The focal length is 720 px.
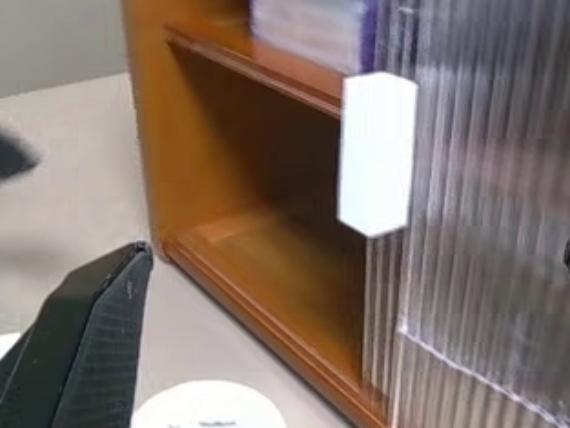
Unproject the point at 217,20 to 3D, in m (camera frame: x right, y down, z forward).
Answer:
(-0.034, -0.099, 0.370)

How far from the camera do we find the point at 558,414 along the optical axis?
21.6 cm

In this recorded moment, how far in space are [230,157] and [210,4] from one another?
0.09 m

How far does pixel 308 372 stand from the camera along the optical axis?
0.33m

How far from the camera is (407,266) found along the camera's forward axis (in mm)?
251

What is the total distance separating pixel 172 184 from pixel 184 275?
0.06m

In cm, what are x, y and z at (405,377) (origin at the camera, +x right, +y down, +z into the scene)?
(4.5, 6.2, 27.0)

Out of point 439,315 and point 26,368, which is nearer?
point 26,368

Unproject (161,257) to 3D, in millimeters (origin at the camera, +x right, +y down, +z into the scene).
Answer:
(-74, 26, 435)

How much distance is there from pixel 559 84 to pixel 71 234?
1.161 feet

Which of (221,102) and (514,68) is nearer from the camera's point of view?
(514,68)

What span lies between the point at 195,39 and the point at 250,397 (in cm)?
19.4

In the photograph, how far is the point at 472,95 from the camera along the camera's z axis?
20.8cm

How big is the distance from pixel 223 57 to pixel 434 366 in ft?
0.56

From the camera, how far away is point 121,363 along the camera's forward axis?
94mm

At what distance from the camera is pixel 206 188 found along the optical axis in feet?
1.38

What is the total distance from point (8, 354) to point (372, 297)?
8.13 inches

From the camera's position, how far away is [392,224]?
9.58 inches

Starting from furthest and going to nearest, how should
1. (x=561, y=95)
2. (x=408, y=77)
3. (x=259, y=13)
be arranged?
(x=259, y=13) → (x=408, y=77) → (x=561, y=95)

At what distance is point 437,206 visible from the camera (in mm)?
232

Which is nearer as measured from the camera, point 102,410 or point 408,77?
point 102,410

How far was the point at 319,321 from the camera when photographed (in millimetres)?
353

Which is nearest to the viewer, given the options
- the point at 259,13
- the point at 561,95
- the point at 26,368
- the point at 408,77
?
the point at 26,368
